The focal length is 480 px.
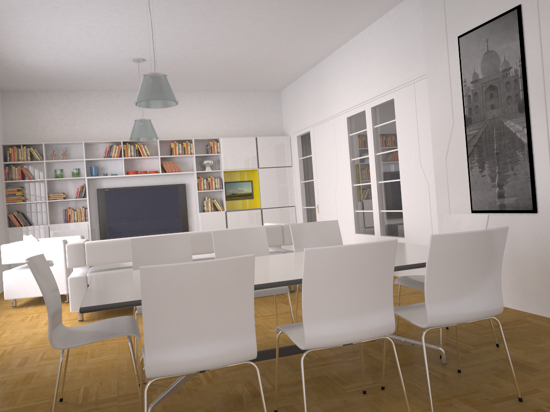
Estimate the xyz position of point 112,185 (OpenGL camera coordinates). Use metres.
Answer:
(-3.10, 0.19, -9.09)

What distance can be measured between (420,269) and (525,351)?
8.91 feet

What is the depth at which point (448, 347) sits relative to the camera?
3.43 meters

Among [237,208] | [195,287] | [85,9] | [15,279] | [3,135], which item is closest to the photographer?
[195,287]

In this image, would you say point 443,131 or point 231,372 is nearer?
point 231,372

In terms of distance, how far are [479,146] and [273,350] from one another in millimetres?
2891

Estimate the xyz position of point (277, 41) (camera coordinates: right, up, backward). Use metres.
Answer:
(0.04, 2.29, -7.06)

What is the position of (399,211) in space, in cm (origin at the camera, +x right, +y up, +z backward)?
(166, -20, -636)

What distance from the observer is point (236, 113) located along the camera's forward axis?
10000mm

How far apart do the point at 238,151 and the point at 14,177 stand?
13.4ft

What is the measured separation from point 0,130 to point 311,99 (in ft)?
18.1

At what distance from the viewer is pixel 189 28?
6277mm

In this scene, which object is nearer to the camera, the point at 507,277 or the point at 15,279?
the point at 507,277

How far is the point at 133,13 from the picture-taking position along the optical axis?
569cm

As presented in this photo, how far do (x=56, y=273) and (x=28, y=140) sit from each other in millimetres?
3659

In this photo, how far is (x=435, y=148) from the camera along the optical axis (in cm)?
524

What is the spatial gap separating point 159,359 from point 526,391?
2005 millimetres

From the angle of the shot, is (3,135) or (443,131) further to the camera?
(3,135)

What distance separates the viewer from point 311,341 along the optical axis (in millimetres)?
2166

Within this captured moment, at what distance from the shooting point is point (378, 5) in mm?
5990

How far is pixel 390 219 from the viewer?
660cm

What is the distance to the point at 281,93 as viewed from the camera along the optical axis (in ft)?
33.7

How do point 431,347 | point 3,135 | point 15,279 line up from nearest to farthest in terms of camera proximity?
point 431,347 < point 15,279 < point 3,135
